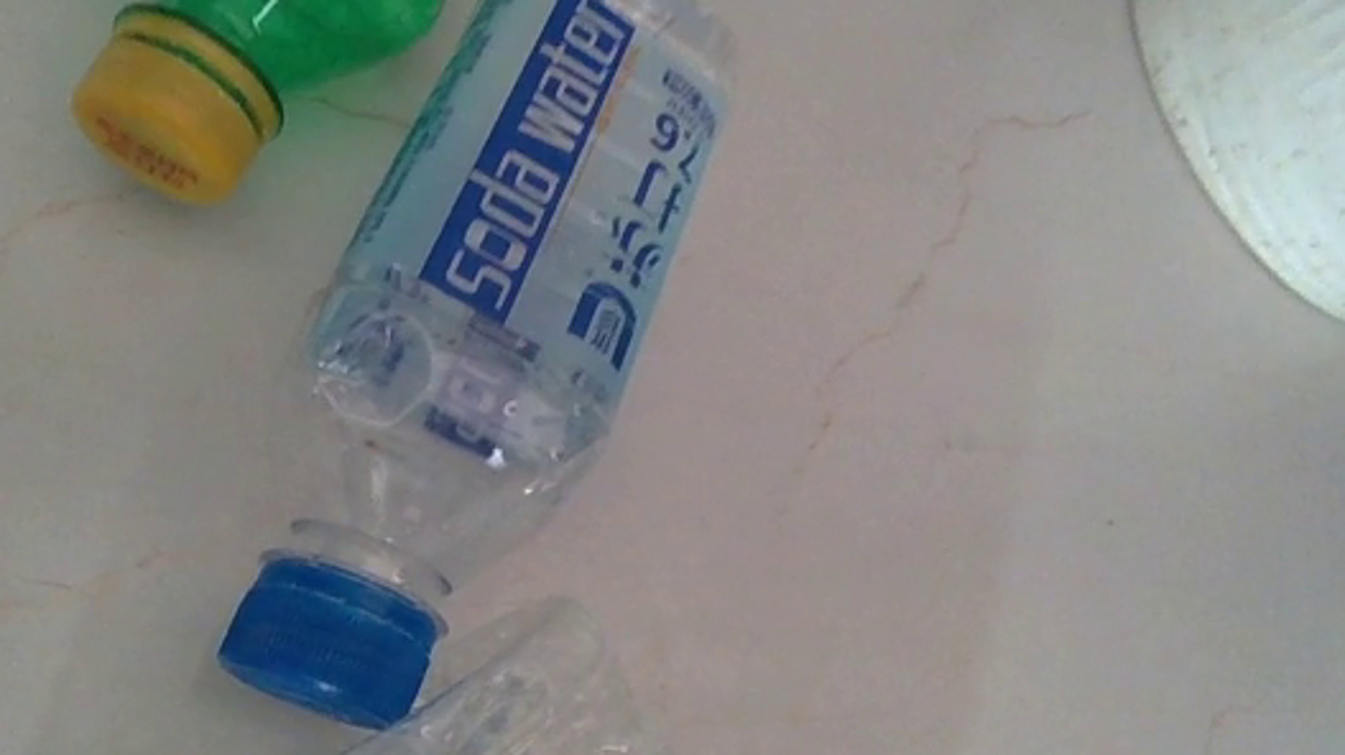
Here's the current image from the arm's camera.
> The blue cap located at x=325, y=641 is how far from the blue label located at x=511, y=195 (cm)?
8.0
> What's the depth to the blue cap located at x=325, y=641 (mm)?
151
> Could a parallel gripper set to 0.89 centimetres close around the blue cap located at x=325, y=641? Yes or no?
No.
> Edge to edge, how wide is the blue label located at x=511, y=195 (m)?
0.016
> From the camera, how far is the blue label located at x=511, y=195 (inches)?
6.8
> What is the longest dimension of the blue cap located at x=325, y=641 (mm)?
30
